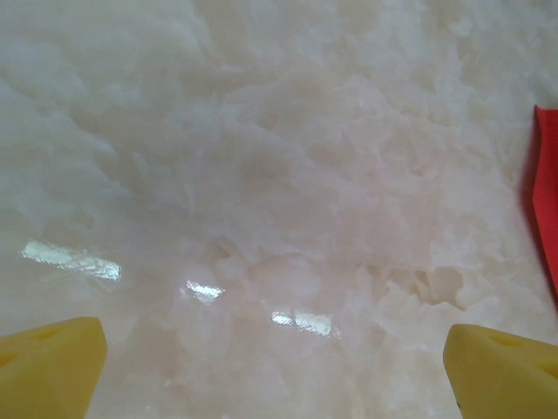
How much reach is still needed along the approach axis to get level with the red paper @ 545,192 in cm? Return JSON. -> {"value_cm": 17.0}
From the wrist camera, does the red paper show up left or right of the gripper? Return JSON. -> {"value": "right"}
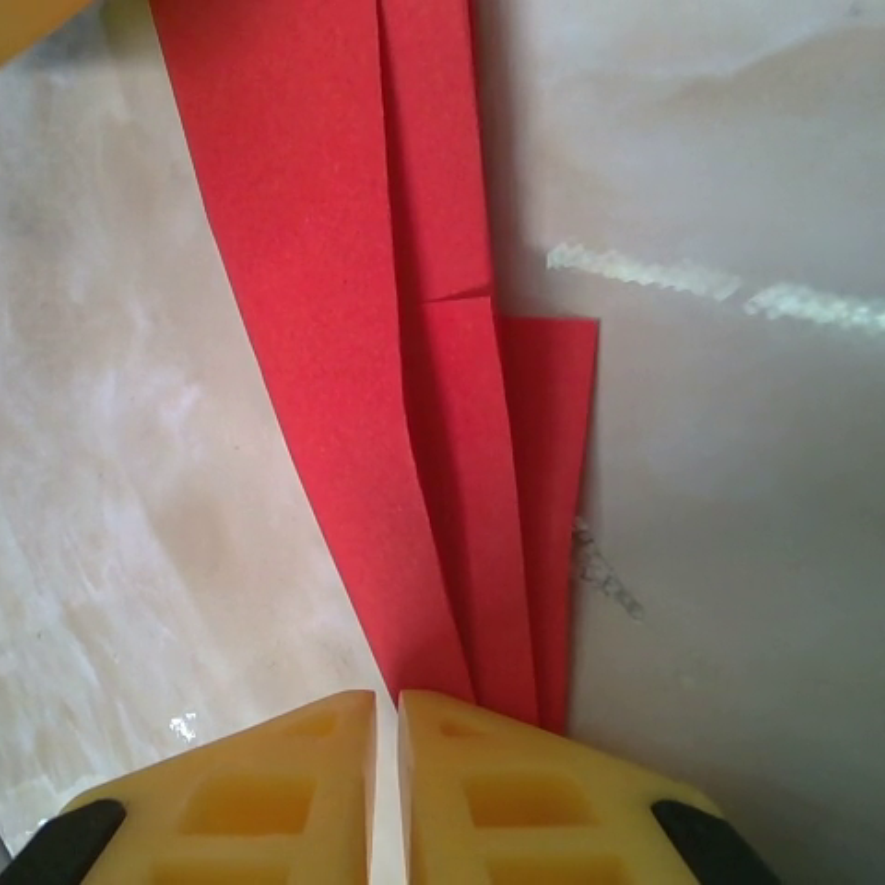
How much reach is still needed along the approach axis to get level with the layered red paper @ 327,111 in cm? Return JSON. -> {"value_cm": 2.5}
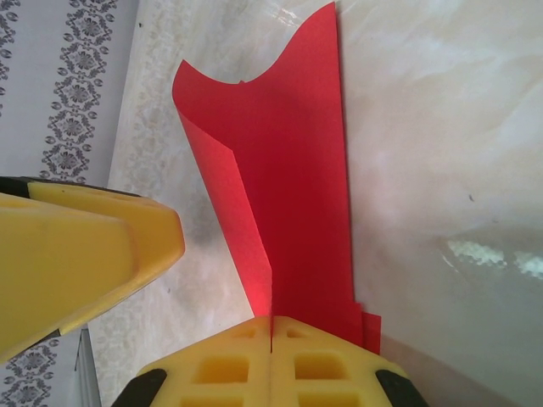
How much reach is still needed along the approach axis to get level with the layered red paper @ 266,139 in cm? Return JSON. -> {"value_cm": 5.3}
